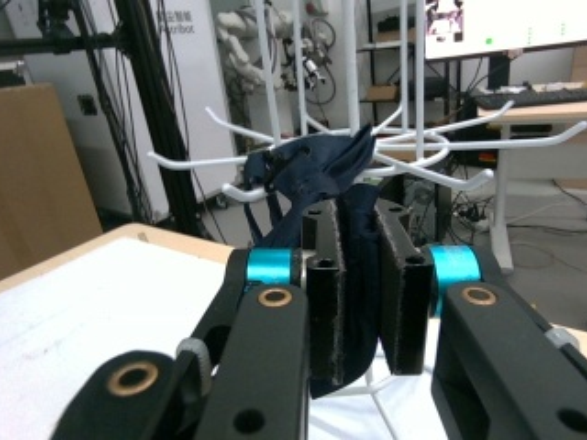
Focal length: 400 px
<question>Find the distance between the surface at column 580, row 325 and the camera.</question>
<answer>48.1 in.</answer>
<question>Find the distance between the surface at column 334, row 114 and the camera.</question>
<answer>137.9 in.</answer>
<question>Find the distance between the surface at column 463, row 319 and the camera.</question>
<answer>2.5 in.</answer>
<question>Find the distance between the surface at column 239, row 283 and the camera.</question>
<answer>3.3 in.</answer>
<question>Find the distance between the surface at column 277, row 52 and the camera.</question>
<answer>119.2 in.</answer>
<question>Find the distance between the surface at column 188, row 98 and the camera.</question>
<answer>93.8 in.</answer>
